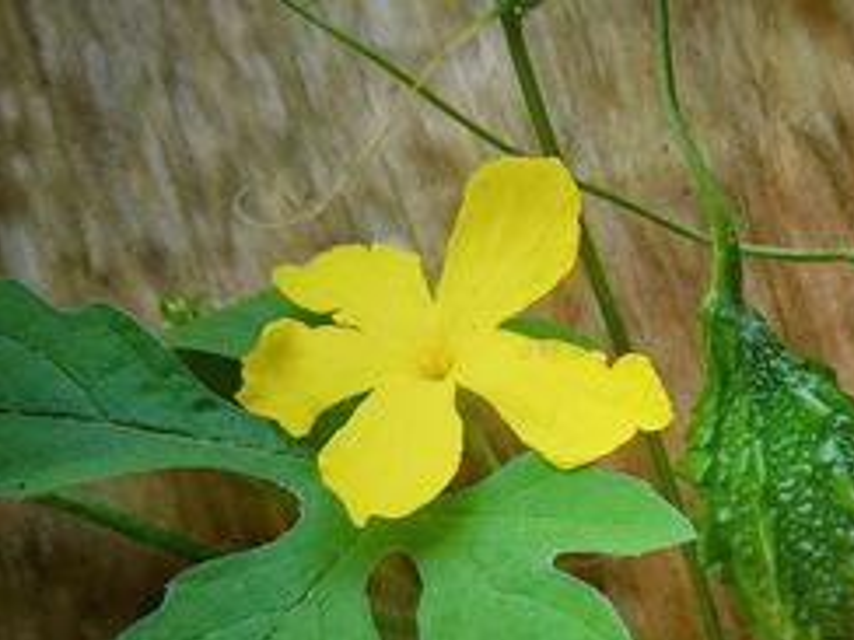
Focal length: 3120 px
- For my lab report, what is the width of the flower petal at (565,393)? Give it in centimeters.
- Probably around 1.2 centimeters.
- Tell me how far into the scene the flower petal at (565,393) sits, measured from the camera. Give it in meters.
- Roughly 0.307 meters.
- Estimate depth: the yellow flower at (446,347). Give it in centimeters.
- The camera is 31.1 centimeters from the yellow flower at (446,347).
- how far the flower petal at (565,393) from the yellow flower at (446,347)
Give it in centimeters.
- Estimated: 1.4 centimeters.
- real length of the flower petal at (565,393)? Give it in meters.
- It comes to about 0.022 meters.
